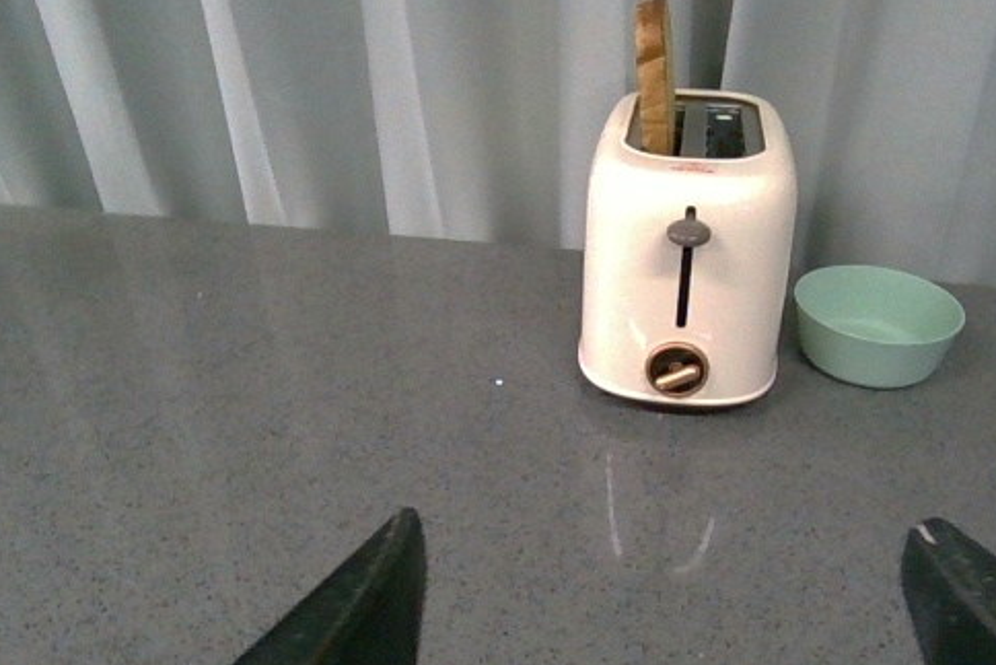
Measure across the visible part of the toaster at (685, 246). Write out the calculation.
Physical size ≈ 12.4 cm
Edges: (584, 238), (789, 256)
Apparent size = √((789 − 584)² + (256 − 238)²) = 206 px
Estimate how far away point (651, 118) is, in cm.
51.8
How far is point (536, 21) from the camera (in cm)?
69.0
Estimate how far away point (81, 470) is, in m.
0.495
